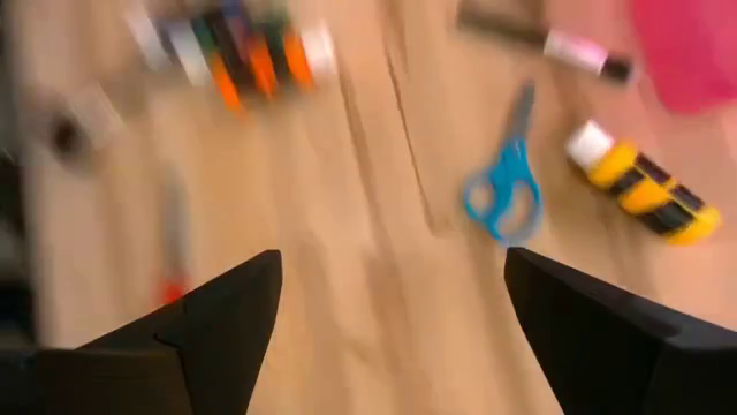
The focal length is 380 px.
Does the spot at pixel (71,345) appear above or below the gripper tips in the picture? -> Below.
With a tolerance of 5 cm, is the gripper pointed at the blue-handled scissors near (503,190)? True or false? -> False.
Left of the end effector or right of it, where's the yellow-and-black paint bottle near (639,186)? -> right
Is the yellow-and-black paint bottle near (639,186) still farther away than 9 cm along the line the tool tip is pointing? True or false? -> True.
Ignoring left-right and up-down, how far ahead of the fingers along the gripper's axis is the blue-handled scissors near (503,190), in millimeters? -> 175
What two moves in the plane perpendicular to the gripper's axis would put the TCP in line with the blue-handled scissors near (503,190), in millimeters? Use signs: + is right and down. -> 93, 35
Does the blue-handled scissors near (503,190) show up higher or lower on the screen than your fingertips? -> Higher.
